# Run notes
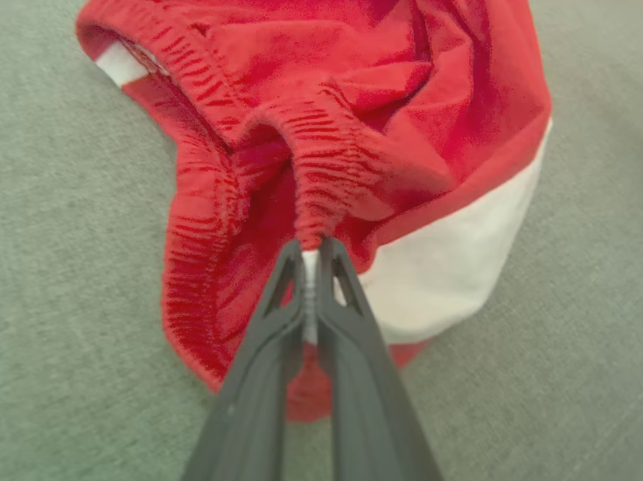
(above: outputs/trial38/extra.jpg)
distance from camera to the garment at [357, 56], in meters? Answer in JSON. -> {"estimate_m": 0.193}
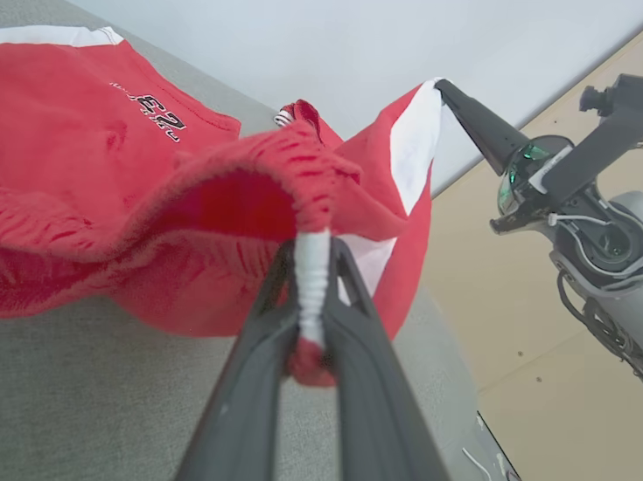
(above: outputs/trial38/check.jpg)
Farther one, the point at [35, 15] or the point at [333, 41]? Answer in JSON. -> {"estimate": "point at [333, 41]"}
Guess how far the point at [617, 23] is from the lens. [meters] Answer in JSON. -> {"estimate_m": 1.112}
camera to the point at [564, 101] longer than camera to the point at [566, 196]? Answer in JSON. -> {"estimate": true}
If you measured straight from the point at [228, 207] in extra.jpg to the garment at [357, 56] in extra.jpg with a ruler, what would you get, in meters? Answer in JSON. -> {"estimate_m": 0.104}
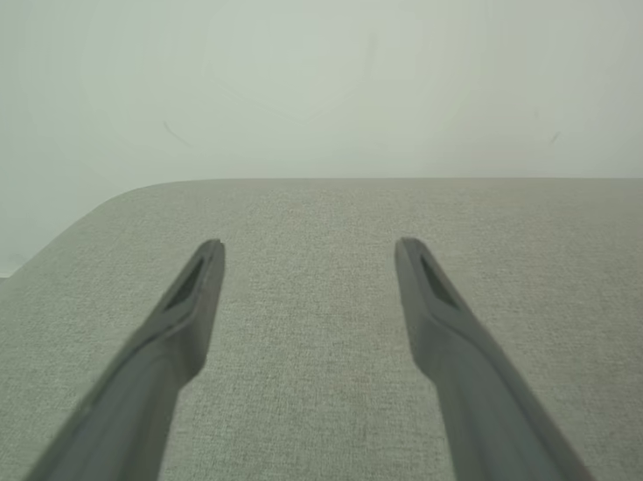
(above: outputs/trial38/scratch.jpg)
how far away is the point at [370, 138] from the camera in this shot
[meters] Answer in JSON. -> {"estimate_m": 0.665}
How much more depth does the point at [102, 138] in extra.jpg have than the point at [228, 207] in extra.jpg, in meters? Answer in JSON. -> {"estimate_m": 0.025}
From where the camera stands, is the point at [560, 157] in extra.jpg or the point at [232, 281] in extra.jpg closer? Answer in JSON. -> {"estimate": "point at [232, 281] in extra.jpg"}
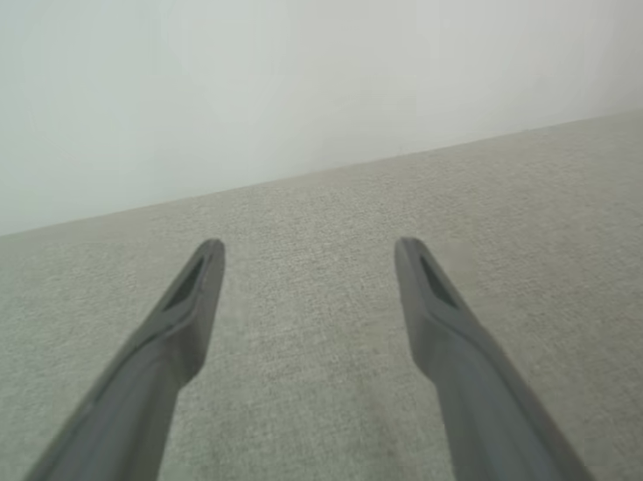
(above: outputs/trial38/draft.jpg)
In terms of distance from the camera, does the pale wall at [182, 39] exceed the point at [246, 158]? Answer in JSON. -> {"estimate": false}
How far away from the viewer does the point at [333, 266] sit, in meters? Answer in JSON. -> {"estimate_m": 0.230}
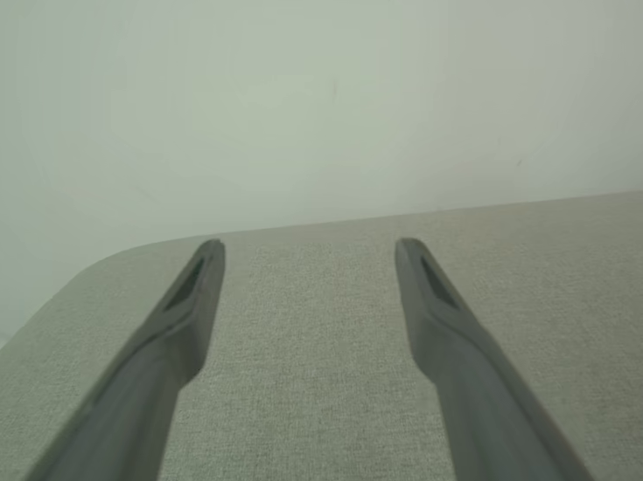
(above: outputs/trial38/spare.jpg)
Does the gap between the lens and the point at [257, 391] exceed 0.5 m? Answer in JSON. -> {"estimate": false}
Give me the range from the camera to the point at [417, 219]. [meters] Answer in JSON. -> {"estimate_m": 0.489}
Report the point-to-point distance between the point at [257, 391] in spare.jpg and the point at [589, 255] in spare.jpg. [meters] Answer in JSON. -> {"estimate_m": 0.299}
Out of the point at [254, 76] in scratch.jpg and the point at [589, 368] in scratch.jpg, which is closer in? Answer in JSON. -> {"estimate": "point at [589, 368] in scratch.jpg"}
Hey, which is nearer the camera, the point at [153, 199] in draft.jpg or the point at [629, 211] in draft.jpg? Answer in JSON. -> {"estimate": "point at [629, 211] in draft.jpg"}
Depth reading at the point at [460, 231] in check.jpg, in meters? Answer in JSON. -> {"estimate_m": 1.258}
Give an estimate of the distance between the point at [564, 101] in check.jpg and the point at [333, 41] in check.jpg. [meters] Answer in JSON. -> {"estimate_m": 0.766}
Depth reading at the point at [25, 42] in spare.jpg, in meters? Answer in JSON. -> {"estimate_m": 0.600}
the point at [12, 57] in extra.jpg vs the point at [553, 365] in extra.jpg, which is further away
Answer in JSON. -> {"estimate": "point at [12, 57] in extra.jpg"}
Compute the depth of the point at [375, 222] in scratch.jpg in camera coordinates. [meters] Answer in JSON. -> {"estimate_m": 0.390}
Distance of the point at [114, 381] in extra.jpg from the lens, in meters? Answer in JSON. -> {"estimate_m": 0.115}
